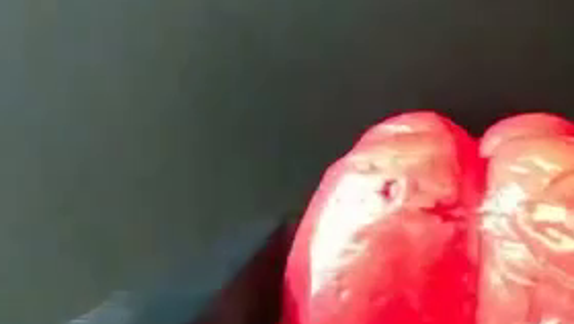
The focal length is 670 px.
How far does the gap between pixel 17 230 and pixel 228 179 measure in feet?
0.169

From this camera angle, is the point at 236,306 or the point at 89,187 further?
the point at 89,187

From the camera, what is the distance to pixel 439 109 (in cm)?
13.5

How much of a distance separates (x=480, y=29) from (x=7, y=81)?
0.330ft

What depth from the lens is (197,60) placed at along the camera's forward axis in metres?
0.143

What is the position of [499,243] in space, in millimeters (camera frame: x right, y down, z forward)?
(25, 10, 77)

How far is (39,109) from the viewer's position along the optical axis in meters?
0.155

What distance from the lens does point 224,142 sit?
14.8 centimetres

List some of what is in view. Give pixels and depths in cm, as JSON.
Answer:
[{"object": "glossy red pepper", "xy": [478, 318], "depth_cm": 7.5}]

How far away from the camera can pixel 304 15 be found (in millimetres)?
135

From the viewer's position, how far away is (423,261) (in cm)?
7.7

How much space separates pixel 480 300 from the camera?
75mm

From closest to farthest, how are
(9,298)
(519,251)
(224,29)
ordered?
(519,251) < (224,29) < (9,298)

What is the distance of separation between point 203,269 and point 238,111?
64mm

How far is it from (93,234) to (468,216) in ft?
0.345

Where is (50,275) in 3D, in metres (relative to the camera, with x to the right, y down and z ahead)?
(-0.053, 0.026, 0.168)

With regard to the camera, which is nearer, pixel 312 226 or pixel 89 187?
pixel 312 226

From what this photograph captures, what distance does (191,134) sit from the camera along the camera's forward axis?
0.149 m
